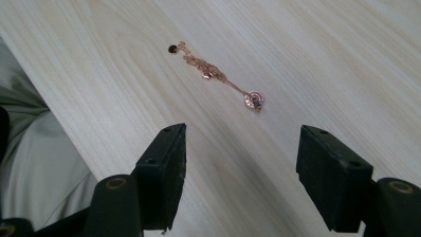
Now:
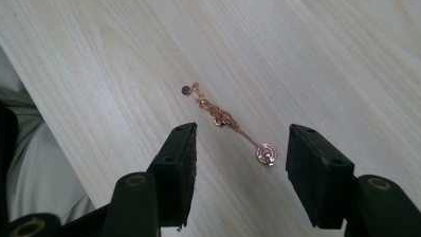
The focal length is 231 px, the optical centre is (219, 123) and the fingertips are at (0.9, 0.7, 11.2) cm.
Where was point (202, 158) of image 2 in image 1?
[193, 112]
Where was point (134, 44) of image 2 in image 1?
[122, 12]
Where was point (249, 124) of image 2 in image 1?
[235, 74]
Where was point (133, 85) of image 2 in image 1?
[123, 48]
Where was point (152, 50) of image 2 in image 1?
[139, 16]
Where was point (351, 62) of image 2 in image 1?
[327, 13]
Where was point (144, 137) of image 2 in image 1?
[135, 95]
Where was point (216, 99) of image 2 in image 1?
[202, 54]
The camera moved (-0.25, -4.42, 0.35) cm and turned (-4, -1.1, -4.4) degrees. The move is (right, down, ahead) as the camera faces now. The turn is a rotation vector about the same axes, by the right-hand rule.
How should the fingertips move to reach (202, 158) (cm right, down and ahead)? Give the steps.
Same point in image 1: (193, 112)
Lens distortion: small
With the camera's turn undone = (193, 112) rotated by (4, 1.1, 4.4) degrees = (199, 94)
Parallax in y = 94 - 158 = -64 px
Pixels from centre = 94 - 123 = -29 px
Depth = (focal length × move down - pixels from centre × move ahead) / parallax = (231 × (-4.42) - (-29) × 0.35) / (-64) = (-1021.02 - (-10.15)) / (-64) = -1010.87 / (-64) = 15.8 cm
Right of the camera = (x - centre x) × depth / focal length = (202 - 219) × 15.8 / 231 = -1.2 cm
Down from the camera = (y - centre y) × depth / focal length = (158 - 123) × 15.8 / 231 = 2.4 cm
Offset = (right, down, depth) - fingertips = (-1.2, 2.4, 15.8) - (0.9, 0.7, 11.2) = (-2.1, 1.7, 4.6) cm
Between the fingers? no
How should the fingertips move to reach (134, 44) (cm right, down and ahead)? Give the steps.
Same point in image 1: (122, 12)
Lens distortion: small
With the camera's turn undone = (122, 12) rotated by (4, 1.1, 4.4) degrees = (133, -15)
Parallax in y = -15 - 44 = -59 px
Pixels from centre = -15 - 123 = -138 px
Depth = (focal length × move down - pixels from centre × move ahead) / parallax = (231 × (-4.42) - (-138) × 0.35) / (-59) = (-1021.02 - (-48.3)) / (-59) = -972.72 / (-59) = 16.5 cm
Right of the camera = (x - centre x) × depth / focal length = (134 - 219) × 16.5 / 231 = -6.1 cm
Down from the camera = (y - centre y) × depth / focal length = (44 - 123) × 16.5 / 231 = -5.6 cm
Offset = (right, down, depth) - fingertips = (-6.1, -5.6, 16.5) - (0.9, 0.7, 11.2) = (-7.0, -6.3, 5.3) cm
Between the fingers? no
